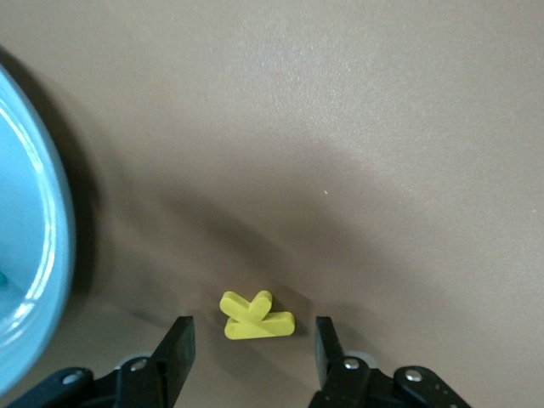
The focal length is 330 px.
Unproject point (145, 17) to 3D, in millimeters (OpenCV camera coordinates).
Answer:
(-55, -81, 138)

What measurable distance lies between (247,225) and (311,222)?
30mm

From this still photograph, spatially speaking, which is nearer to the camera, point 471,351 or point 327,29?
point 327,29

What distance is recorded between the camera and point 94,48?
0.142m

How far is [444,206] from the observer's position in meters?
0.147

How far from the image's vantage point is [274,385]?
6.67 inches

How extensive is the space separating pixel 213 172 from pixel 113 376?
8.8 cm

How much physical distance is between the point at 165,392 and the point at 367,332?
0.313ft

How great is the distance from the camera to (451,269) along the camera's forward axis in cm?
15.2

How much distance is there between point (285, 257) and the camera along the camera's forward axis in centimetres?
15.6

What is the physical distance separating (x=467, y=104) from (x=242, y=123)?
3.78 inches

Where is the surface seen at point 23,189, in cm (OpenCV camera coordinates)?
(-11.5, -0.9, 15.0)

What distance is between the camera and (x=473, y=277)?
6.00 inches

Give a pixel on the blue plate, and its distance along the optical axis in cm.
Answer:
(34, 256), 15.6 cm

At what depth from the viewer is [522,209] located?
14.5 cm

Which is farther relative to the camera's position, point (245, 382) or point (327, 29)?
point (245, 382)

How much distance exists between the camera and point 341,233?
152 mm
